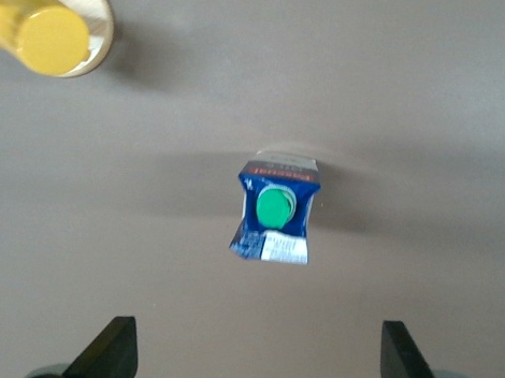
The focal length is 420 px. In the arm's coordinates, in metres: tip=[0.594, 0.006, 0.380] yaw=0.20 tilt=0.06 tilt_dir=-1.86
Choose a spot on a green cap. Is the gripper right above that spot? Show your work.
Green cap: pixel (276, 203)
Going straight down, the gripper lands at: (280, 228)
Error right in the picture ≈ -0.003 m
Error up in the picture ≈ 0.022 m
Picture right, in the arm's axes = (cos(yaw), sin(yaw)) = (cos(0.20), sin(0.20)) = (0.980, 0.199)
Picture up, in the arm's axes = (-sin(yaw), cos(yaw)) = (-0.199, 0.980)
Move = error right * picture right + error up * picture up = -0.003 * (0.980, 0.199) + 0.022 * (-0.199, 0.980) = (-0.007, 0.021) m
New position = tip + move = (0.594, 0.006) + (-0.007, 0.021) = (0.587, 0.027) m
Length of the move = sqrt((-0.007)^2 + 0.021^2) = 0.022 m
Lined up (within 0.02 m)? 0.022 >= 0.02, so no
